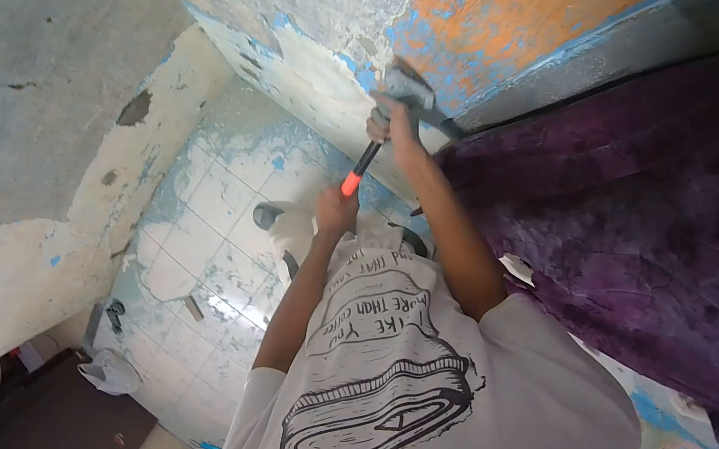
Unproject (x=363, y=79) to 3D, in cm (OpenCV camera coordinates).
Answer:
(1.2, -28.3, 53.0)

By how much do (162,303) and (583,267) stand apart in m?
1.902

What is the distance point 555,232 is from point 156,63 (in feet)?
4.265

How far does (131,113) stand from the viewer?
81.3cm

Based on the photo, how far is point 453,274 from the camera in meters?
0.419

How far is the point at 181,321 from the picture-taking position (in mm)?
1454

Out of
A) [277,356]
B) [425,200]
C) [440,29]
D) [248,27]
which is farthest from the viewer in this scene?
[248,27]

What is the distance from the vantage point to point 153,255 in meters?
1.403

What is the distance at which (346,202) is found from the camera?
55.7 centimetres

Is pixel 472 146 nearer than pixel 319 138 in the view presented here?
Yes

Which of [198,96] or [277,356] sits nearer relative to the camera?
[277,356]

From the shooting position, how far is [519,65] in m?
0.242

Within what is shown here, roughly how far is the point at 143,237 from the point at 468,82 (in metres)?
1.739

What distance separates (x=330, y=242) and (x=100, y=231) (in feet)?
4.174

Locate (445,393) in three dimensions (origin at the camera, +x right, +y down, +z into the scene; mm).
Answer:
(73, 138, 210)

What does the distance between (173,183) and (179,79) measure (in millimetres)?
645

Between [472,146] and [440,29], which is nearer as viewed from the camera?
[440,29]

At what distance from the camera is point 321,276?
49.8cm

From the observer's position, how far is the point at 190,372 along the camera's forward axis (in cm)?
146.4

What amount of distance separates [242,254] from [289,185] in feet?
1.444

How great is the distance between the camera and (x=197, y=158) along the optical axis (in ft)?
4.532

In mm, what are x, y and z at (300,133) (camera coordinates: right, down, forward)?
(-297, -467, 1443)

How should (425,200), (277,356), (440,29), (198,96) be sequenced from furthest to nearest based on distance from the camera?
(198,96), (425,200), (277,356), (440,29)
